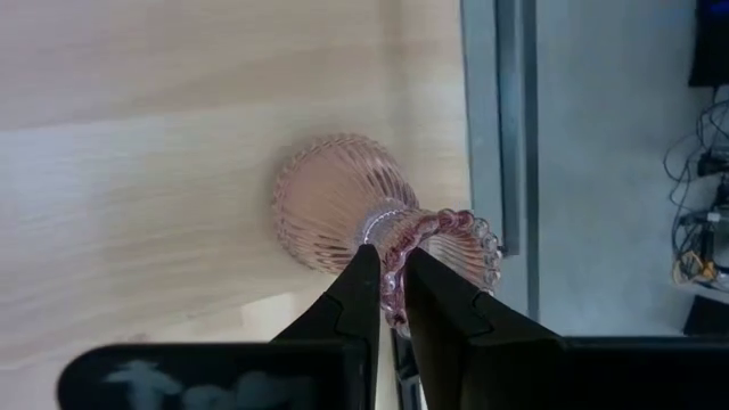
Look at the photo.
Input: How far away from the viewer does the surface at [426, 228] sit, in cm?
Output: 12.3
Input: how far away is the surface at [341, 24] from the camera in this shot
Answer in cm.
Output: 17.1
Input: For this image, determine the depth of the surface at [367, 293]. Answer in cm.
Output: 7.6
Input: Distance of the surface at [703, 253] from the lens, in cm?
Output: 220.7
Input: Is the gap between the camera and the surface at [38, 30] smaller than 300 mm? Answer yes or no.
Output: yes
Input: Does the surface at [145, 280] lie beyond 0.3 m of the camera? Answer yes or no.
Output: no
